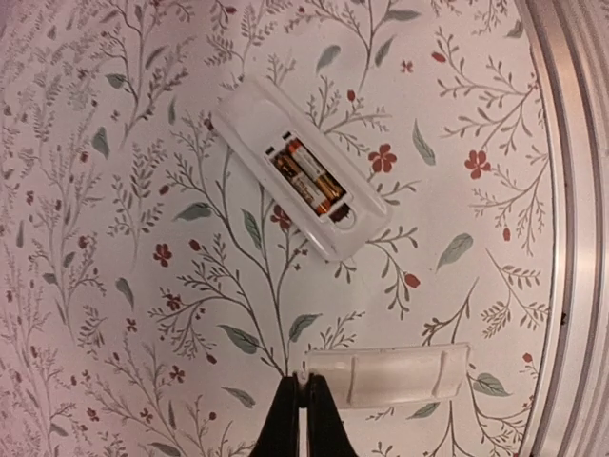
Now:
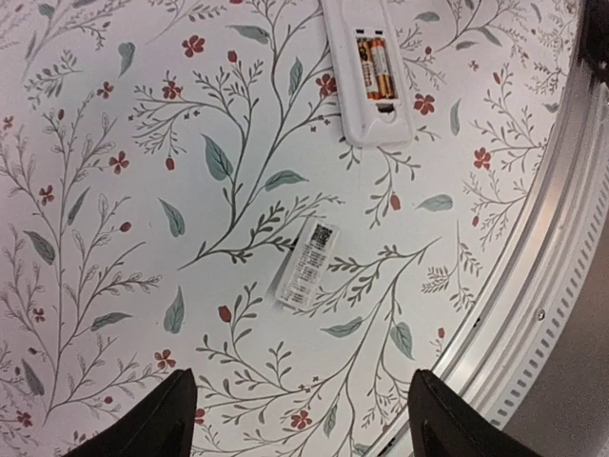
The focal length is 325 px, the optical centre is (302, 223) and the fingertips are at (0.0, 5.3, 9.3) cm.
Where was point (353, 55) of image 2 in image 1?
[279, 181]
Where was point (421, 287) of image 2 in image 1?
[482, 334]
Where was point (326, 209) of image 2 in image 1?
[352, 328]
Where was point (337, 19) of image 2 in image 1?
[245, 153]
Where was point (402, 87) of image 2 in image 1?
[344, 172]
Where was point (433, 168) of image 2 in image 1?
[430, 218]
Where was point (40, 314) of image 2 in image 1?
out of view
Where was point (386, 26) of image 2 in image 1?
[290, 120]
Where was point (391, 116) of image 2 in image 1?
[351, 217]
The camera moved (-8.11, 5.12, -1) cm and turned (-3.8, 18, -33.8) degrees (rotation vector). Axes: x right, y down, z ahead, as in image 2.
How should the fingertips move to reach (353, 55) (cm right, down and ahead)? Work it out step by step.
Same point in image 1: (279, 181)
Lens distortion: large, but it mostly cancels out here
With the camera's turn undone = (279, 181) rotated by (3.8, -18, 33.8) degrees = (213, 120)
Parallax in x = 213 - 353 = -140 px
Pixels from centre = 213 - 302 = -89 px
Depth = (focal length × move right - pixels from centre × move ahead) / parallax = (325 × (-8.11) - (-89) × (-1)) / (-140) = (-2635.75 - 89) / (-140) = -2724.75 / (-140) = 19.5 cm
Right of the camera ≈ 3.4 cm
Down from the camera ≈ -11.2 cm
Offset = (right, down, depth) - fingertips = (3.4, -11.2, 19.5) - (0.0, 5.3, 9.3) = (3.4, -16.5, 10.2) cm
If I closed now, would that point be between the fingertips? no
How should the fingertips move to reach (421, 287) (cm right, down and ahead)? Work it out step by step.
Same point in image 1: (482, 334)
Lens distortion: large, but it mostly cancels out here
With the camera's turn undone = (482, 334) rotated by (3.8, -18, 33.8) degrees = (294, 349)
Parallax in x = 294 - 421 = -127 px
Pixels from centre = 294 - 302 = -8 px
Depth = (focal length × move right - pixels from centre × move ahead) / parallax = (325 × (-8.11) - (-8) × (-1)) / (-127) = (-2635.75 - 8) / (-127) = -2643.75 / (-127) = 20.8 cm
Right of the camera ≈ 8.1 cm
Down from the camera ≈ 4.3 cm
Offset = (right, down, depth) - fingertips = (8.1, 4.3, 20.8) - (0.0, 5.3, 9.3) = (8.1, -1.0, 11.5) cm
If I closed now, would that point be between the fingertips? no
